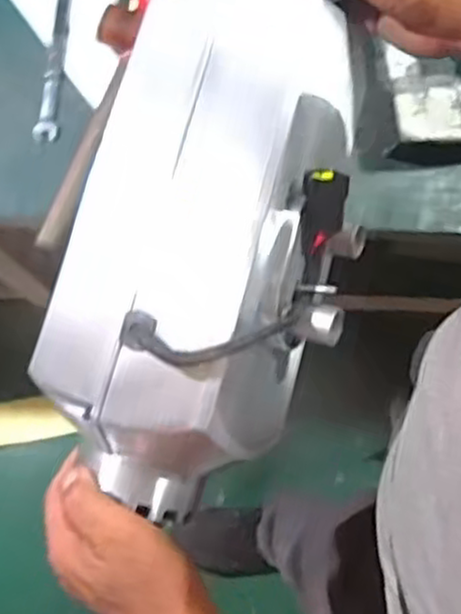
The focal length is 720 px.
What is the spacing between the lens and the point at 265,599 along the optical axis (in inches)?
54.08

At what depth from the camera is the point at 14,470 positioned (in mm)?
1482

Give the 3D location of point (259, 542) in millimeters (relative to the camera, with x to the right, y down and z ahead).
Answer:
(45, 377, 1255)

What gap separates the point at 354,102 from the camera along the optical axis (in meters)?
0.514

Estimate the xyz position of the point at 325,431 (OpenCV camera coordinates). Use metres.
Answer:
(0.181, 0.230, 1.437)

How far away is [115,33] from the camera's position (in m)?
0.739

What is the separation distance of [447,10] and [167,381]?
288mm

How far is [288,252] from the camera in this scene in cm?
43.2

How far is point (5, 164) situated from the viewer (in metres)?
0.742

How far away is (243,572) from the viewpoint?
1334 millimetres

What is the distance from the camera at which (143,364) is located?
0.419 m

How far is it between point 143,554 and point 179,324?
166 mm

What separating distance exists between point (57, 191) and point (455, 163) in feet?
1.387

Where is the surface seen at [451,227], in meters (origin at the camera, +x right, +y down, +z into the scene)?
(0.233, -0.087, 0.765)

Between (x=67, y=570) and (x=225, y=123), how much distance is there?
1.019ft

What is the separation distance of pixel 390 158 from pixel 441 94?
0.086m

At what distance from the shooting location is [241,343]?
40.8cm
